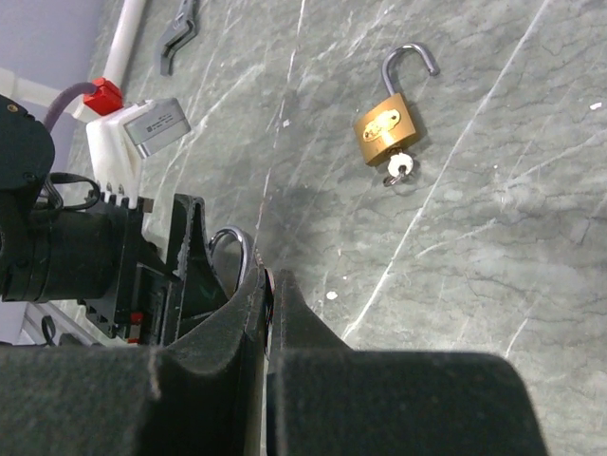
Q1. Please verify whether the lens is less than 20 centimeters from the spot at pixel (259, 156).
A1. nope

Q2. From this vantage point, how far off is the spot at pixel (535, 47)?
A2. about 21.2 centimeters

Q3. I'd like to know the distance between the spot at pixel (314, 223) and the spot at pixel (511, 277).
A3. about 13.1 centimeters

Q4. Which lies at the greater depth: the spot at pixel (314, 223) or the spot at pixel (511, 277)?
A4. the spot at pixel (314, 223)

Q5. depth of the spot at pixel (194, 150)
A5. about 41.0 centimeters

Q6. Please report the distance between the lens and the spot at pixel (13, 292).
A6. about 21.6 centimeters

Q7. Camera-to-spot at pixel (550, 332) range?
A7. about 18.8 centimeters

